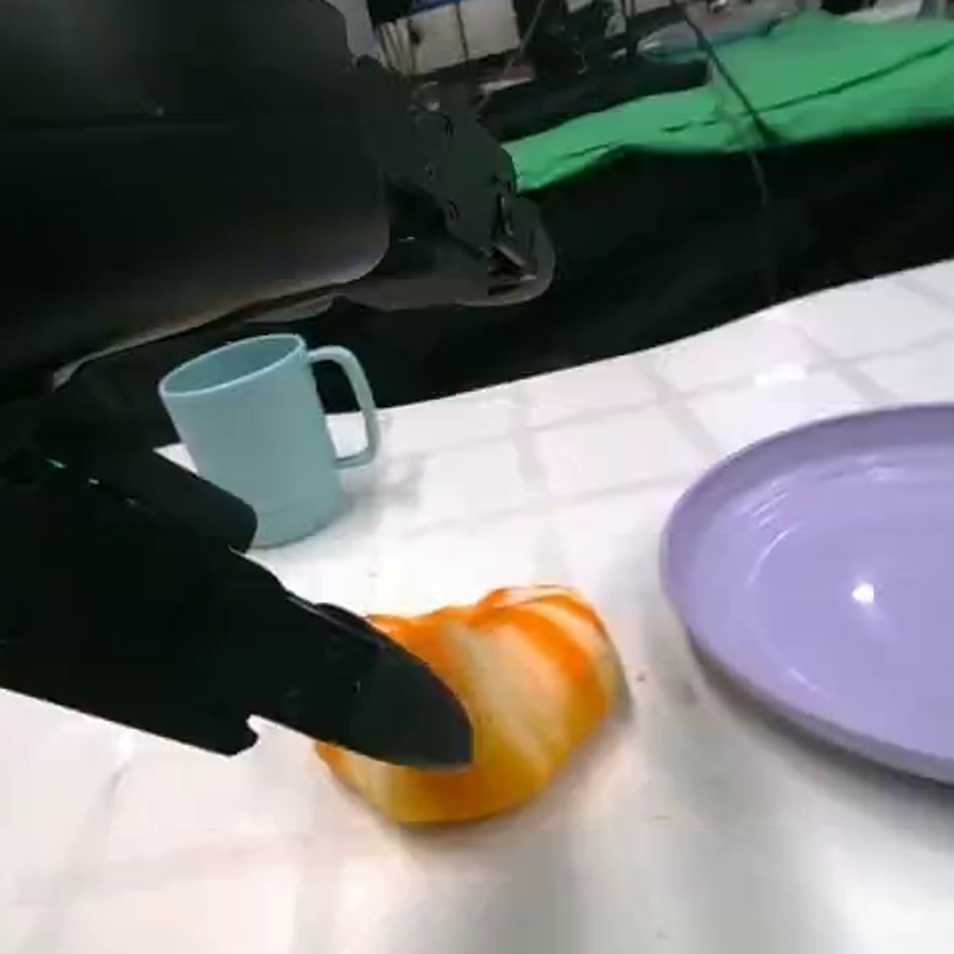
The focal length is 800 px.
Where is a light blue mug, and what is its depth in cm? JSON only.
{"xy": [270, 432], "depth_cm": 39.5}
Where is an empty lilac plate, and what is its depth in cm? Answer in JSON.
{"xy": [872, 583], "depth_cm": 28.1}
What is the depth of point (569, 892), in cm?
21.6
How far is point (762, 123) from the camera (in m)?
0.70
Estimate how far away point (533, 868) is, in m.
0.23
